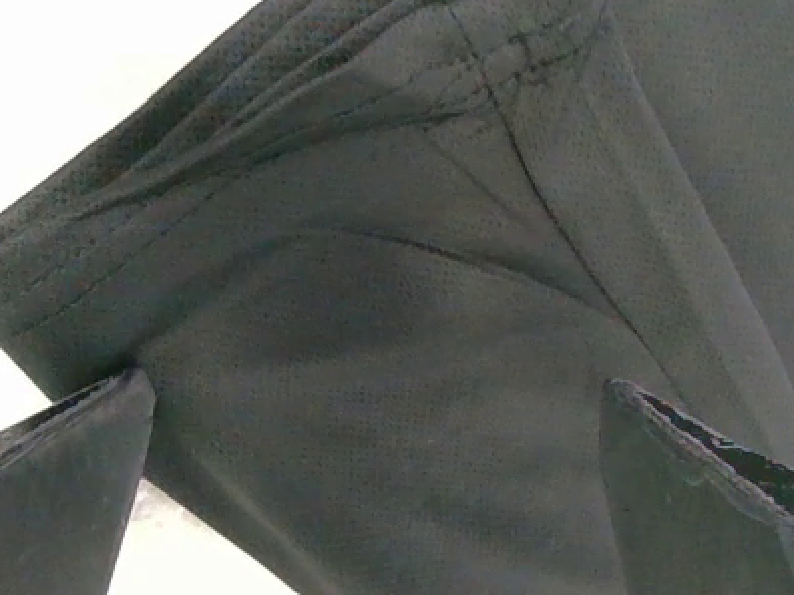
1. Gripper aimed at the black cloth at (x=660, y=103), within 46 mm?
no
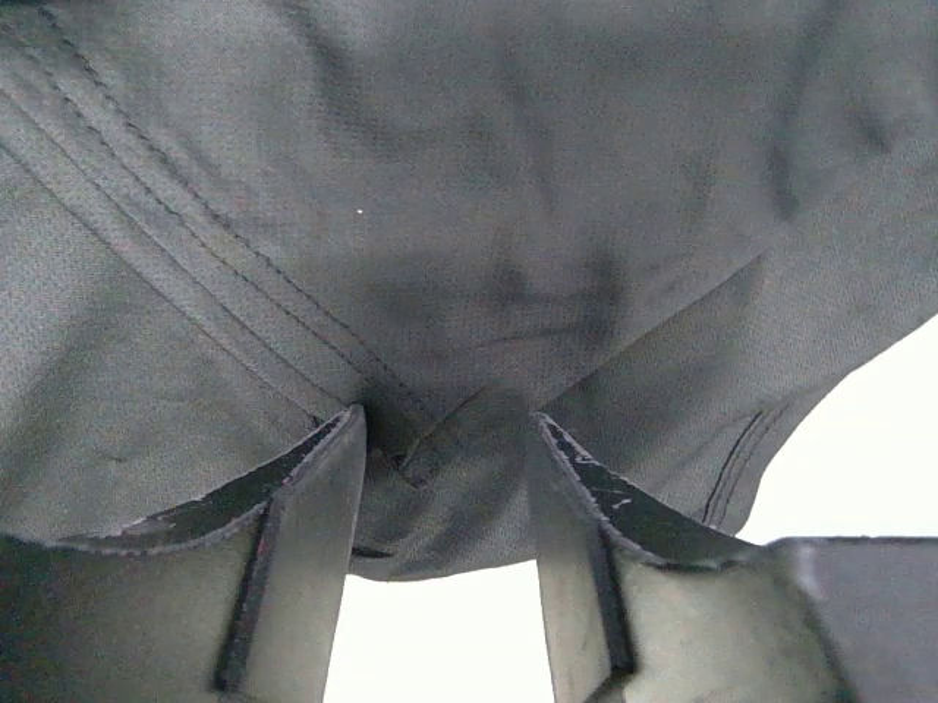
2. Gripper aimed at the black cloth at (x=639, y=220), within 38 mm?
no
